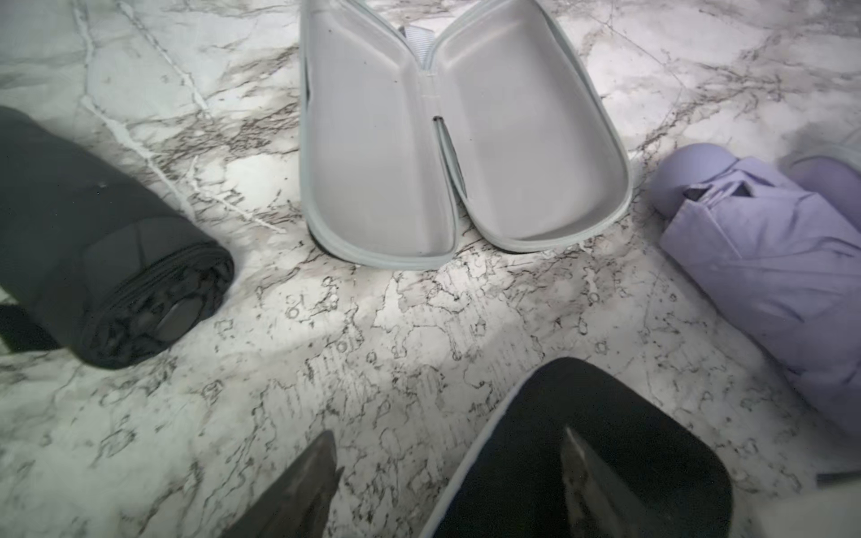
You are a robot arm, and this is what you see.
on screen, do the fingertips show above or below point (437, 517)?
above
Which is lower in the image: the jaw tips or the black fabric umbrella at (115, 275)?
the jaw tips
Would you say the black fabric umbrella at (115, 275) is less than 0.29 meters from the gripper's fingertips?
yes
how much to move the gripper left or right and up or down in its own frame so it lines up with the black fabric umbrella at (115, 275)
left by 0.123 meters, up by 0.036 meters
